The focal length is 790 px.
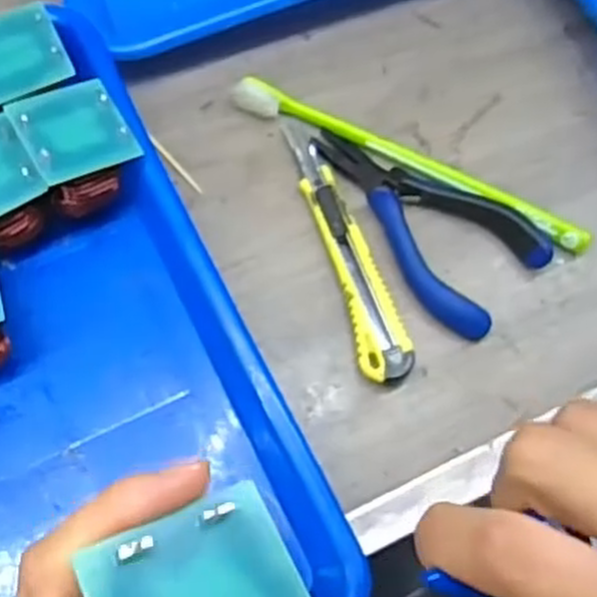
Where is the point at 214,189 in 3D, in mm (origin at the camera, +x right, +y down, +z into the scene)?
(-43, -55, 401)

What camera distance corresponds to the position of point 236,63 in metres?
0.427

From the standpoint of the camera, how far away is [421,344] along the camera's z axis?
375 mm

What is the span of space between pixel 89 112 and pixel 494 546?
0.273m

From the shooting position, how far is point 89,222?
0.381m

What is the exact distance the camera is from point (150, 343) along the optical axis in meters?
0.368

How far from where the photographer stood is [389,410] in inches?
14.17

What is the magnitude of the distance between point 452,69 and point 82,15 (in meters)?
0.196

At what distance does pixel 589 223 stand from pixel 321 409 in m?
0.168

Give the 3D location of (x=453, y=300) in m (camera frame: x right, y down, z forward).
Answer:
(0.071, 0.001, 0.374)

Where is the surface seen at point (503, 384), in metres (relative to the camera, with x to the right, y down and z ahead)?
(0.094, 0.040, 0.372)

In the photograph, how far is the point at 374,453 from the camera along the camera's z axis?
1.155 feet

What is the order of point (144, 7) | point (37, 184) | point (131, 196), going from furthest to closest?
1. point (144, 7)
2. point (131, 196)
3. point (37, 184)

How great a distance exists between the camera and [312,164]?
399mm

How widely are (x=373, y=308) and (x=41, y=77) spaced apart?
0.187 meters

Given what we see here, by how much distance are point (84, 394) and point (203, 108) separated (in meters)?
0.163

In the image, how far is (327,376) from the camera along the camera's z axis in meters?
0.366

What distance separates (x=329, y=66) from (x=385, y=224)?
3.94 inches

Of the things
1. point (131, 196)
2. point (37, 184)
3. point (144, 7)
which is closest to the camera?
point (37, 184)

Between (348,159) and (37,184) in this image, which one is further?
(348,159)

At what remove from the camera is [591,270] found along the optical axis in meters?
0.397

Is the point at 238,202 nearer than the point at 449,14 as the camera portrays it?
Yes

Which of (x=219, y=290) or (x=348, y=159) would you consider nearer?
(x=219, y=290)
